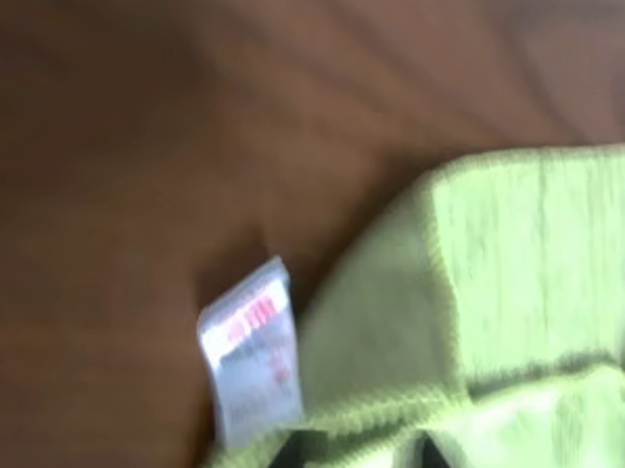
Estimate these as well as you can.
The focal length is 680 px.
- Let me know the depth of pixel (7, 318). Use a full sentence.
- From the viewpoint of this photo, pixel (7, 318) is 132 millimeters away.
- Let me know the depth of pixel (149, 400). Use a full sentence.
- From the viewpoint of this photo, pixel (149, 400) is 151 millimeters away.
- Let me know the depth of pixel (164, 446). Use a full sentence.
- From the viewpoint of this photo, pixel (164, 446) is 154 millimeters away.
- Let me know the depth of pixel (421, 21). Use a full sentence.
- From the viewpoint of this photo, pixel (421, 21) is 206 millimeters away.
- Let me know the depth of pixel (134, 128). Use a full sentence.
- From the viewpoint of this photo, pixel (134, 128) is 147 millimeters away.
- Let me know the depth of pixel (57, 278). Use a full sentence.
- From the viewpoint of this photo, pixel (57, 278) is 138 millimeters away.
